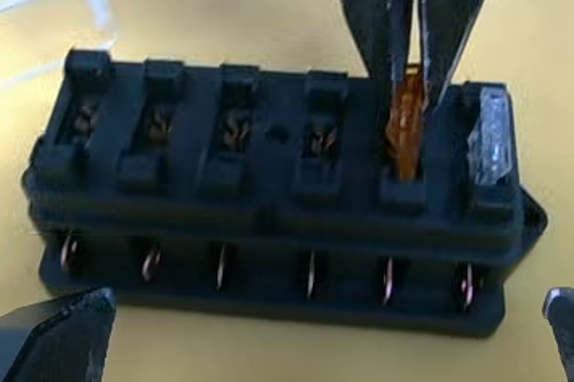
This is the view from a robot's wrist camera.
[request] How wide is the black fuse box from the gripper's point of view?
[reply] I'd estimate 50 mm.
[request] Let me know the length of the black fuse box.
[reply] About 106 mm.
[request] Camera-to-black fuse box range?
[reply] It's roughly 115 mm from the lens.
